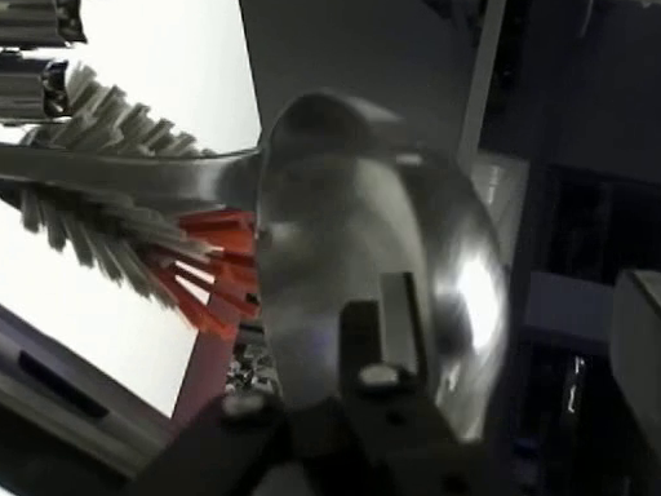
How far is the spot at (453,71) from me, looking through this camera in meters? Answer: 2.35 m
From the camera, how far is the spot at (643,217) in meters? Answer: 3.10 m
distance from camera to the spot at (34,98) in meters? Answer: 0.23 m
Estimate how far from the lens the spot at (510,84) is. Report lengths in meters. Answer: 3.30 m
